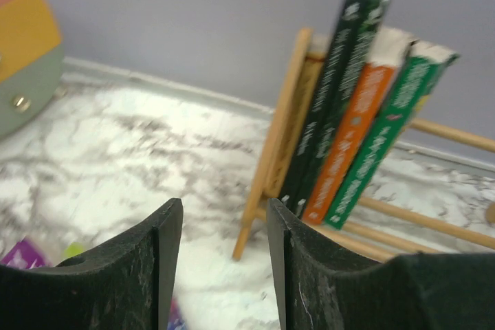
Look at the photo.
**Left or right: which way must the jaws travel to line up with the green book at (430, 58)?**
right

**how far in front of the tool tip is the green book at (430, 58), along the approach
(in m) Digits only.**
0.134

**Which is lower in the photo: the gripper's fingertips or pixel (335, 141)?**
the gripper's fingertips

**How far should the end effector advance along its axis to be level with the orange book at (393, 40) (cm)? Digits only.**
18.8

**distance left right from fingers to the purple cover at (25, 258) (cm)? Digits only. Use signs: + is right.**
-17.3

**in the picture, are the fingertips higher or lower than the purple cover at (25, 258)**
higher

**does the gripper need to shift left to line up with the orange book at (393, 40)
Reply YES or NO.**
NO

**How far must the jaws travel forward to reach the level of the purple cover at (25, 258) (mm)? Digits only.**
21

